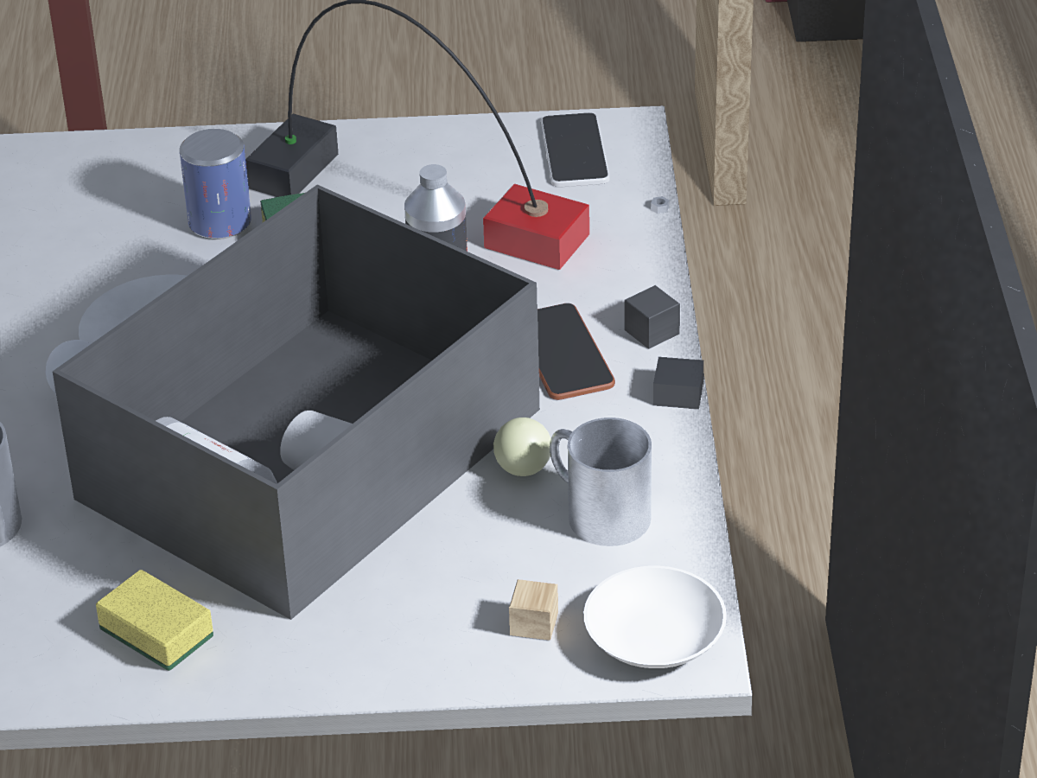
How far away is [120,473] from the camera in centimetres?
272.7

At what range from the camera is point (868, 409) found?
3.411 m

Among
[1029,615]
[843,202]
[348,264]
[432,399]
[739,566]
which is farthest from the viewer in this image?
[843,202]

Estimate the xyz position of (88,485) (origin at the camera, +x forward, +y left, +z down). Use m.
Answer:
(2.780, 0.439, 0.098)

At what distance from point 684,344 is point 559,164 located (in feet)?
1.199

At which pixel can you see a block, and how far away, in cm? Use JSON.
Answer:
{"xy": [652, 316], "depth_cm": 295.9}

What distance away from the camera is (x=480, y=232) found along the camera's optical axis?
3.161 meters

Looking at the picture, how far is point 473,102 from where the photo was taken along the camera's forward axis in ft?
16.472

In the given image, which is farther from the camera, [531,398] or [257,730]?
[531,398]

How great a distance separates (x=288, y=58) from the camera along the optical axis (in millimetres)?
5154

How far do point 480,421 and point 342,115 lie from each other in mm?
2264

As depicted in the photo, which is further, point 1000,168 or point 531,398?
point 1000,168

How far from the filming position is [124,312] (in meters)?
3.050

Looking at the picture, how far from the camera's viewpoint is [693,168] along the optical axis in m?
4.839

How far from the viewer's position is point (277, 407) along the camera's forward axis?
291.8 centimetres

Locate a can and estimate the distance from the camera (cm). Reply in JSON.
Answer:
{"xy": [215, 183], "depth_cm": 311.0}

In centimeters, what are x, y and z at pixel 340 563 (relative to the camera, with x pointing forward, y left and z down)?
(270.1, 17.7, 17.3)

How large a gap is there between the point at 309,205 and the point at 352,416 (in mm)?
236

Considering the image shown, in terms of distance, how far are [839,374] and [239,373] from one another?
1640mm
